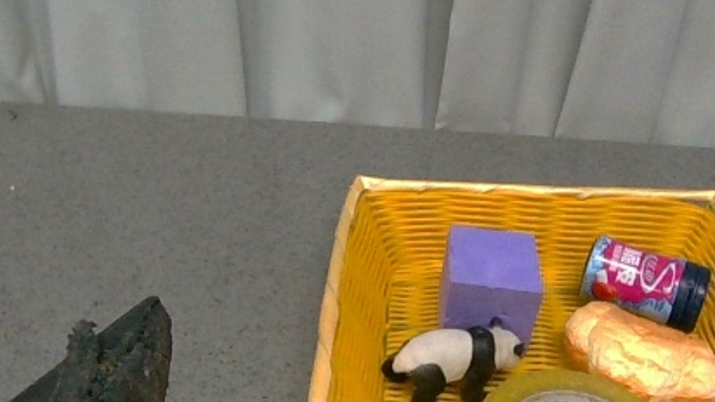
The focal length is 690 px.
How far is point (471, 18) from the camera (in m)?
0.646
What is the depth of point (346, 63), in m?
0.697
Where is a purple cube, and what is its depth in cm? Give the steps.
Position in the image: (490, 265)
Opposite edges: (443, 275), (541, 289)
Apparent size = sqrt((541 - 443)**2 + (289 - 275)**2) = 99 px
True size ~ 6.1 cm
Distance from the camera = focal length * true size / apparent size = 690 * 6.1 / 99 = 42.5 cm
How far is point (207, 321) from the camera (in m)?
0.487
